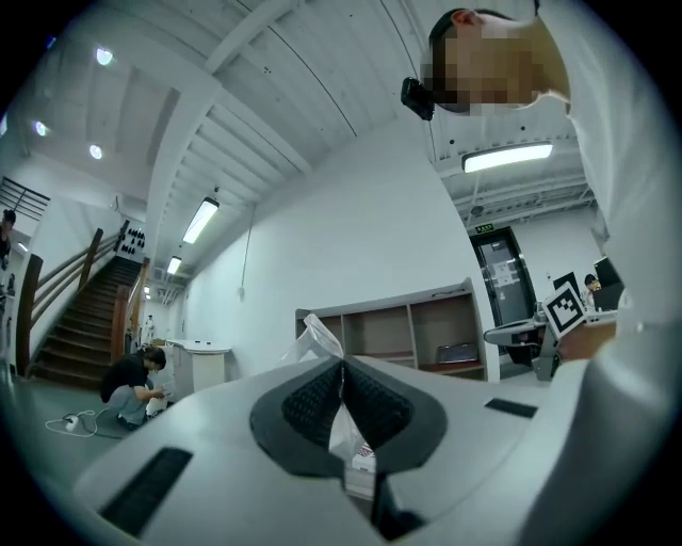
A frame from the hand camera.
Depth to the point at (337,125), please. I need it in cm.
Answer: about 120.6 centimetres
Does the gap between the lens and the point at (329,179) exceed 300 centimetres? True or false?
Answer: false
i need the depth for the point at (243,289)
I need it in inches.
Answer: about 63.5 inches
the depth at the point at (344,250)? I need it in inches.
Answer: about 40.2 inches
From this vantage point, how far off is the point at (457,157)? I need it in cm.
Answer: about 141.7 centimetres
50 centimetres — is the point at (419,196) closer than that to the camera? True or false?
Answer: false
